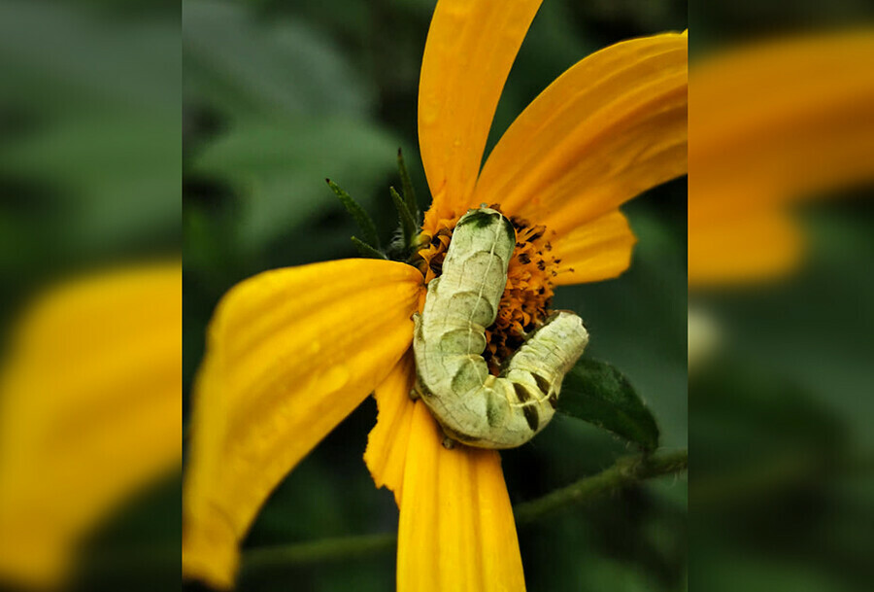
Any idea how wide the flower center is in meters? Tell me briefly.
Just about 0.015 m.
I'd like the distance from the camera to the yellow petal seen at <282, 388>. In meters, please. Tell me briefly.
0.105 m from the camera.
Distance between the caterpillar body segment seen at <465, 343> and the yellow petal seen at <282, 388> please
In meters, please. Tell me briefly.
About 0.017 m.
